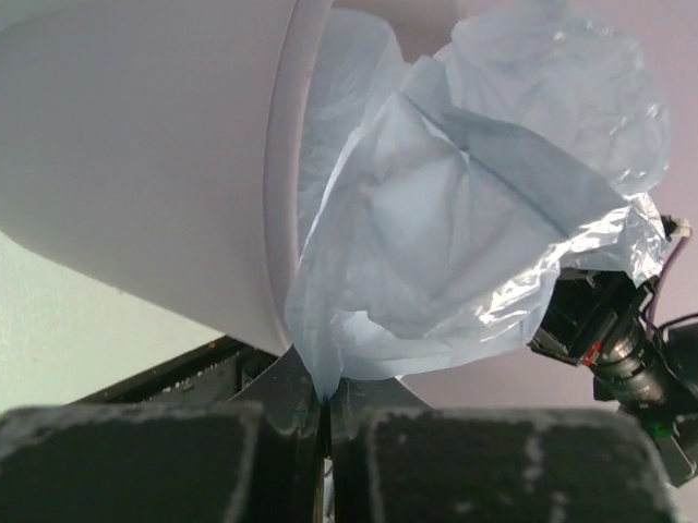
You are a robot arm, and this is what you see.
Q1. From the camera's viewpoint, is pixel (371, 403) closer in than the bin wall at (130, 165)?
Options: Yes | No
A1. Yes

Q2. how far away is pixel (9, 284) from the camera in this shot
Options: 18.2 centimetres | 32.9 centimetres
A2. 32.9 centimetres

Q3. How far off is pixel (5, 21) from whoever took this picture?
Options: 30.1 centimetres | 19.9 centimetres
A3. 30.1 centimetres

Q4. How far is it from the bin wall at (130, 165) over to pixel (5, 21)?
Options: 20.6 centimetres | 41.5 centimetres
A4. 20.6 centimetres

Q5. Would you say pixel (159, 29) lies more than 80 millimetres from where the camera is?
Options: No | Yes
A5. Yes

